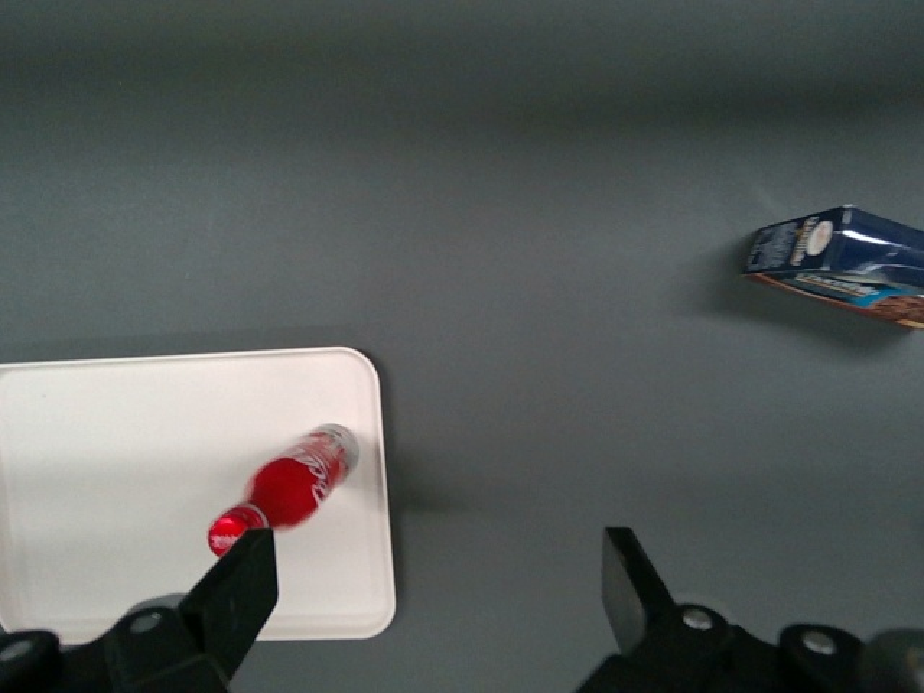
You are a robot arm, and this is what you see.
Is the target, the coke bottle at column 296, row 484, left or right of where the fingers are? left
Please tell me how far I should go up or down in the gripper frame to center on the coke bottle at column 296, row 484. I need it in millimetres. 68 mm down
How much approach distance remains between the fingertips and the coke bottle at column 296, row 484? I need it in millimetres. about 213 mm
